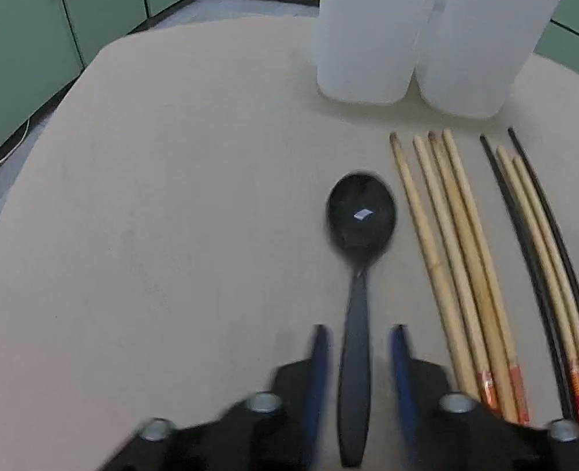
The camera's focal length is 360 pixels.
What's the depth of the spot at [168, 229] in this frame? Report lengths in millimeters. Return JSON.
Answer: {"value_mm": 181}
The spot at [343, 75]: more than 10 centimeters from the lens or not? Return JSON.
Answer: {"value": true}
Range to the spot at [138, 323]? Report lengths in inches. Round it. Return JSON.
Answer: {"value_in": 6}
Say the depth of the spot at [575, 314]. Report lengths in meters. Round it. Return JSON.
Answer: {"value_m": 0.14}
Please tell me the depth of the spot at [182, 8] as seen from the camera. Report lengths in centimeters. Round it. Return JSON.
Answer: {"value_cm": 159}
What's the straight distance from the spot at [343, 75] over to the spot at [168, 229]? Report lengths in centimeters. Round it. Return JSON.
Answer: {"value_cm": 14}
